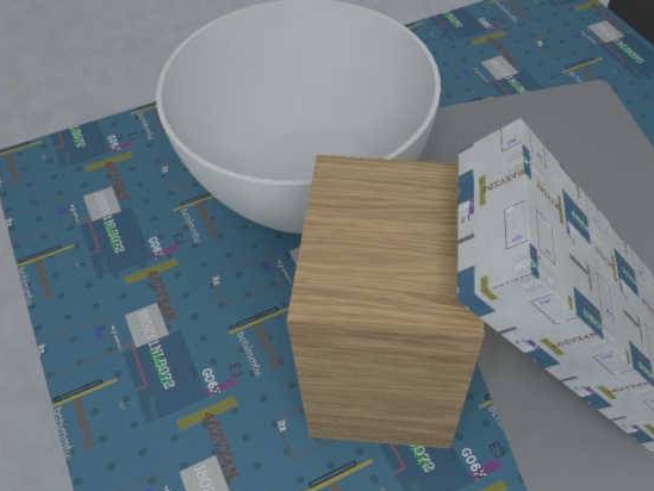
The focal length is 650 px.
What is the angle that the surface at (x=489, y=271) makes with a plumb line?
~48°.
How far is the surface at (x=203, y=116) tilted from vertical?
~23°.
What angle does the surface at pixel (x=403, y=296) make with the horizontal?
~0°.
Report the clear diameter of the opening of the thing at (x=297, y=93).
~22.8 cm.
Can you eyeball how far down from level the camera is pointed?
~52°.
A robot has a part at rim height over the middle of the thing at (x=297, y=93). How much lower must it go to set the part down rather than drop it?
~11.6 cm.
